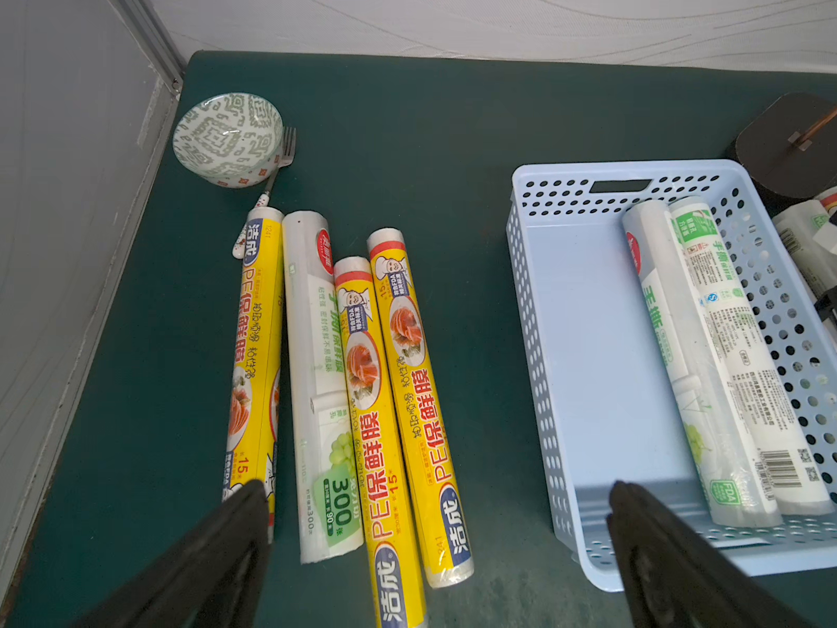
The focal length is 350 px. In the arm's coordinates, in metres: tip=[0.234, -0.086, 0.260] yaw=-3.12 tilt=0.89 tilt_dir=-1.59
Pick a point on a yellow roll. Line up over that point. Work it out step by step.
Yellow roll: pixel (398, 590)
Where the gripper would land: (433, 483)
Error right in the image ≈ -0.024 m
Error up in the image ≈ -0.066 m
Image right, in the arm's axes = (cos(yaw), sin(yaw)) = (cos(-3.12), sin(-3.12)) = (-1.000, -0.022)
Image up, in the arm's axes = (-sin(yaw), cos(yaw)) = (0.022, -1.000)
Move = error right × image right + error up × image up = -0.024 × (-1.000, -0.022) + (-0.066) × (0.022, -1.000) = (0.023, 0.067) m
Goal = tip + move = (0.234, -0.086) + (0.023, 0.067) = (0.257, -0.019) m
Distance to move = √(0.023² + 0.067²) = 0.071 m
Lined up before moving (within 0.02 m)? 0.071 ≥ 0.02, so no
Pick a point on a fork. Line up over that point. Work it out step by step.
Fork: pixel (262, 199)
Where the gripper would land: (433, 483)
Error right in the image ≈ -0.207 m
Error up in the image ≈ 0.287 m
Image right, in the arm's axes = (cos(yaw), sin(yaw)) = (cos(-3.12), sin(-3.12)) = (-1.000, -0.022)
Image up, in the arm's axes = (-sin(yaw), cos(yaw)) = (0.022, -1.000)
Move = error right × image right + error up × image up = -0.207 × (-1.000, -0.022) + 0.287 × (0.022, -1.000) = (0.213, -0.282) m
Goal = tip + move = (0.234, -0.086) + (0.213, -0.282) = (0.447, -0.368) m
Distance to move = √(0.213² + (-0.282)²) = 0.353 m
Lined up before moving (within 0.02 m)? 0.353 ≥ 0.02, so no
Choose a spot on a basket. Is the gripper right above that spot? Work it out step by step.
Basket: pixel (608, 417)
Where the gripper would land: (433, 483)
Error right in the image ≈ 0.171 m
Error up in the image ≈ 0.054 m
Image right, in the arm's axes = (cos(yaw), sin(yaw)) = (cos(-3.12), sin(-3.12)) = (-1.000, -0.022)
Image up, in the arm's axes = (-sin(yaw), cos(yaw)) = (0.022, -1.000)
Move = error right × image right + error up × image up = 0.171 × (-1.000, -0.022) + 0.054 × (0.022, -1.000) = (-0.170, -0.058) m
Goal = tip + move = (0.234, -0.086) + (-0.170, -0.058) = (0.064, -0.144) m
Distance to move = √((-0.170)² + (-0.058)²) = 0.180 m
Lined up (within 0.02 m)? 0.180 ≥ 0.02, so no
